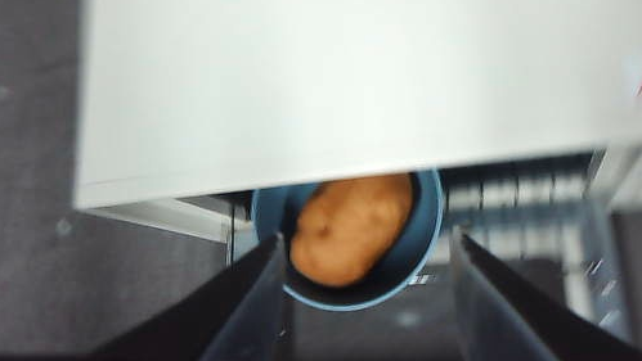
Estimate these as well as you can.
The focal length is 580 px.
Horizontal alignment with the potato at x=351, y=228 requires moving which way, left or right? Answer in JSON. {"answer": "left"}
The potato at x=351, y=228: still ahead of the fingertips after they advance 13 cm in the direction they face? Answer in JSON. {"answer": true}
